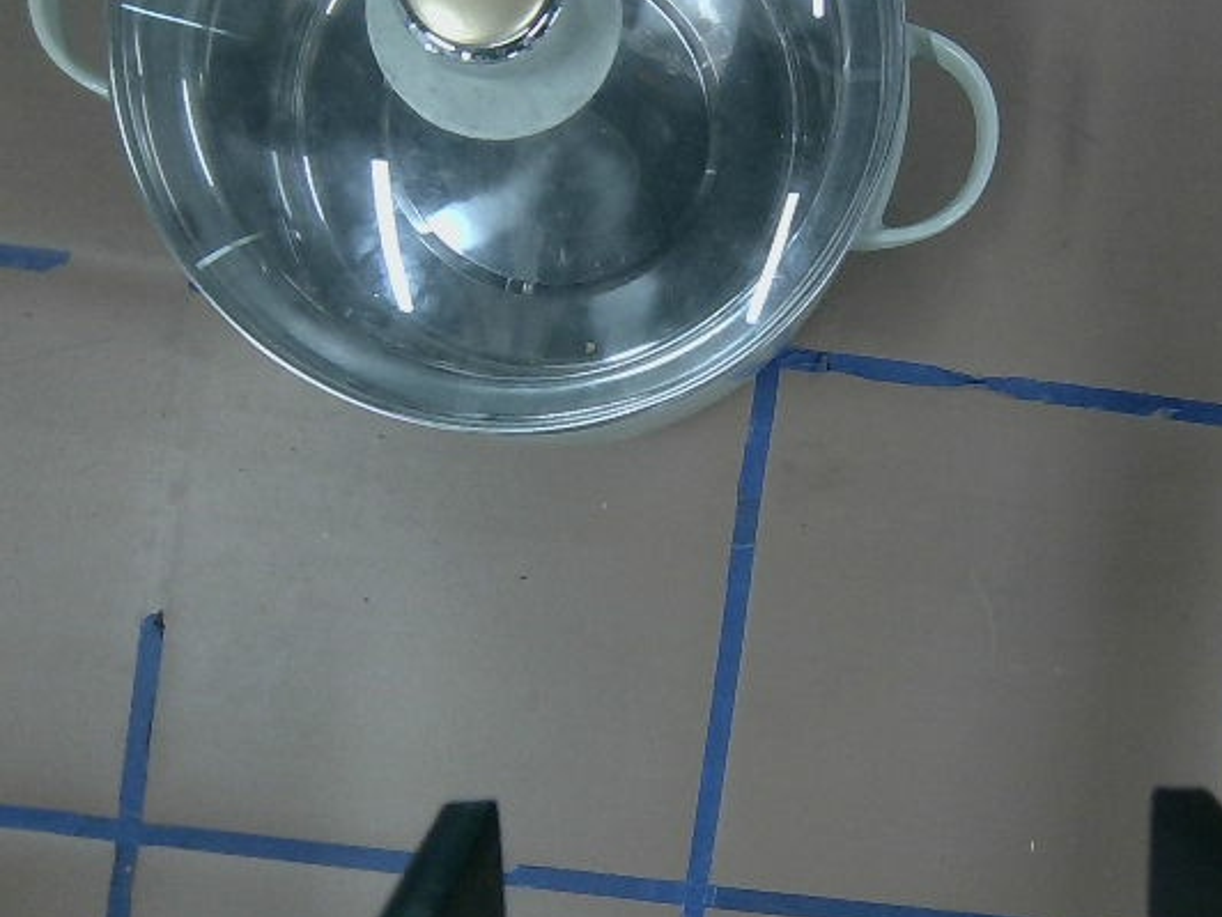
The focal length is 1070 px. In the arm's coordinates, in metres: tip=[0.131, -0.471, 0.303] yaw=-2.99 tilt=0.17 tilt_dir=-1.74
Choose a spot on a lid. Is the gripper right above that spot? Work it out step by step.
Lid: at (513, 157)
Going straight down, the gripper lands at: (734, 598)
Gap right in the picture ≈ -0.085 m
Gap up in the picture ≈ 0.178 m
Picture right, in the arm's axes = (cos(yaw), sin(yaw)) = (cos(-2.99), sin(-2.99)) = (-0.989, -0.151)
Picture up, in the arm's axes = (-sin(yaw), cos(yaw)) = (0.151, -0.989)
Move = gap right × picture right + gap up × picture up = -0.085 × (-0.989, -0.151) + 0.178 × (0.151, -0.989) = (0.111, -0.163) m
Target = tip + move = (0.131, -0.471) + (0.111, -0.163) = (0.242, -0.634) m
Distance to move = √(0.111² + (-0.163)²) = 0.197 m
Lined up (within 0.02 m)? 0.197 ≥ 0.02, so no
